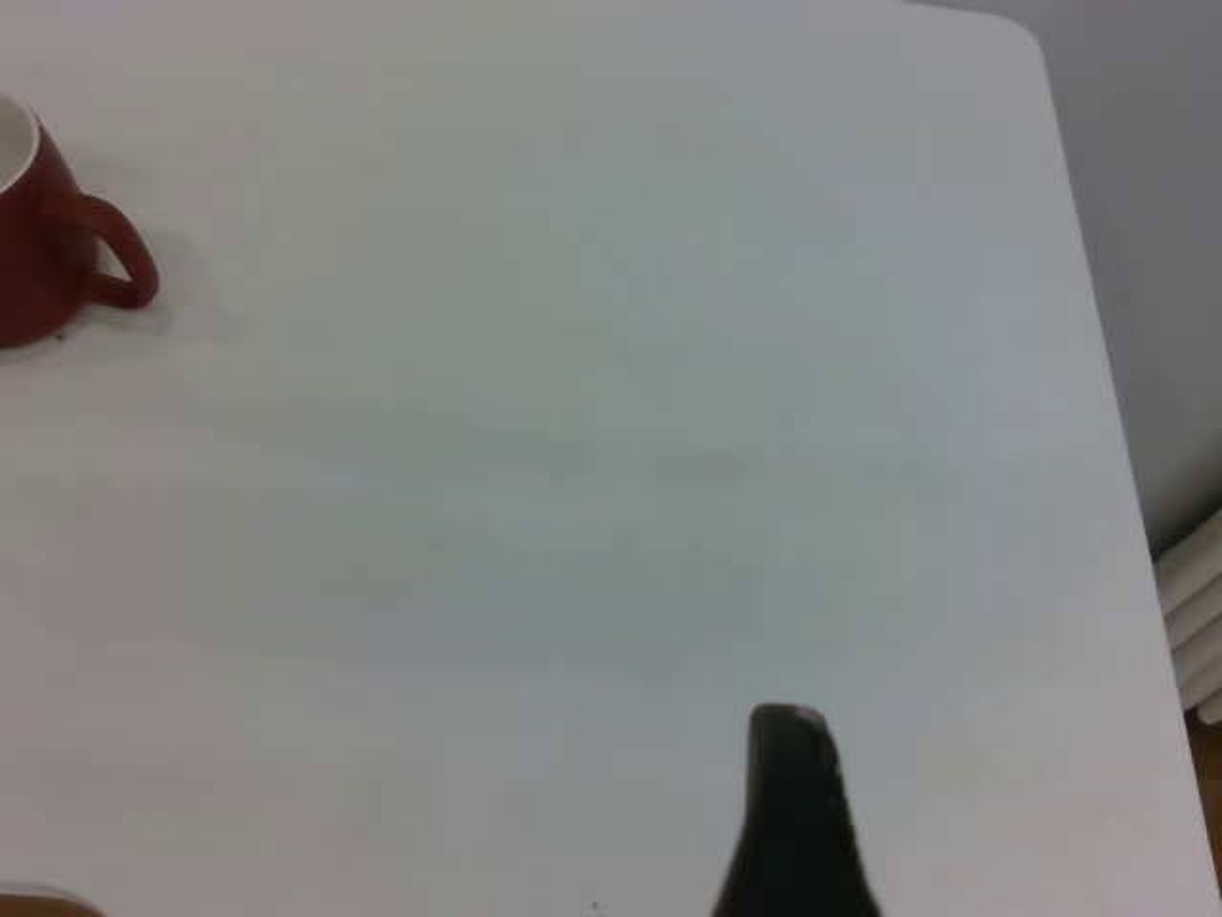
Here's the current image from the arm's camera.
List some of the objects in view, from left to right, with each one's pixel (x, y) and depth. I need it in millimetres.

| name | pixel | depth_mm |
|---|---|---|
| red mug | [50, 230] | 490 |
| white radiator | [1190, 575] | 1236 |

